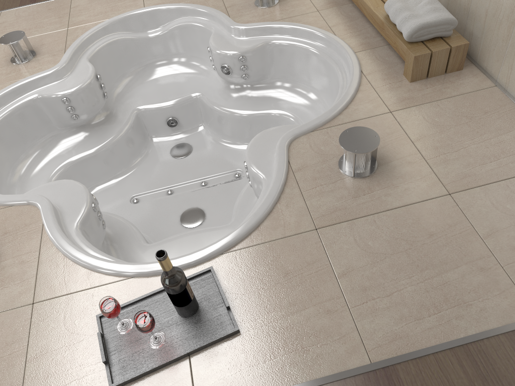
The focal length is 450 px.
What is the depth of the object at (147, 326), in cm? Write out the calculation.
Edge pixels: (137, 312), (161, 346)
True size ~ 12.2 cm
Apparent size = sqrt((161 - 137)**2 + (346 - 312)**2) = 42 px
Distance = focal length * true size / apparent size = 450 * 12.2 / 42 = 130.7 cm
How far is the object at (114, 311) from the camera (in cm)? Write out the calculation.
Edge pixels: (102, 297), (128, 332)
True size ~ 12.8 cm
Apparent size = sqrt((128 - 102)**2 + (332 - 297)**2) = 44 px
Distance = focal length * true size / apparent size = 450 * 12.8 / 44 = 130.9 cm
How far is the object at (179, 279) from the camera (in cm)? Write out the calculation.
Edge pixels: (158, 250), (191, 315)
True size ~ 21.5 cm
Apparent size = sqrt((191 - 158)**2 + (315 - 250)**2) = 73 px
Distance = focal length * true size / apparent size = 450 * 21.5 / 73 = 132.5 cm
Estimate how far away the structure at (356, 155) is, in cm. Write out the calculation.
Edge pixels: (359, 126), (359, 177)
True size ~ 19.6 cm
Apparent size = 177 - 126 = 51 px
Distance = focal length * true size / apparent size = 450 * 19.6 / 51 = 172.9 cm
